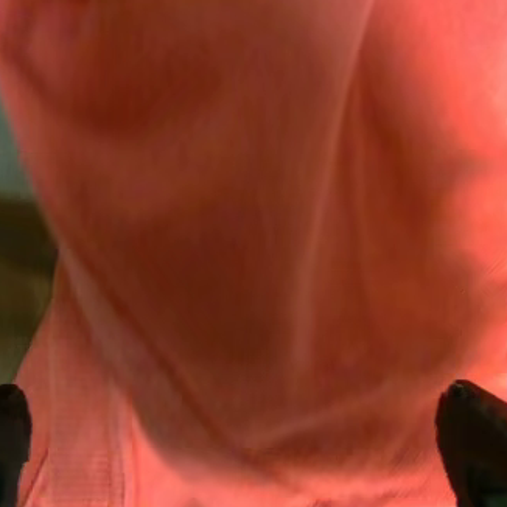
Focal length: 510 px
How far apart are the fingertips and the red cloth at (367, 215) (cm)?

6.0

